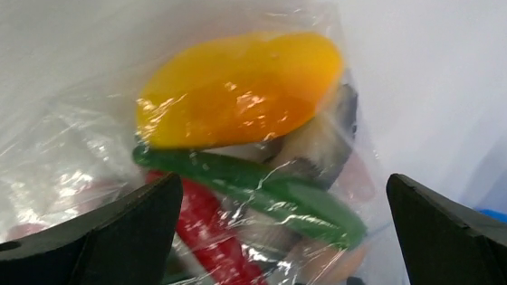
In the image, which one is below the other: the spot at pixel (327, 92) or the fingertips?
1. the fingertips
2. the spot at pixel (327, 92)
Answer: 1.
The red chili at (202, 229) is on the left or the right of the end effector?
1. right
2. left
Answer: 2.
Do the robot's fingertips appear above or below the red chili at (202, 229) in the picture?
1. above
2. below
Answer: 1.
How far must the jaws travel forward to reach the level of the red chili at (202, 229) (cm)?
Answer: 0.9 centimeters.
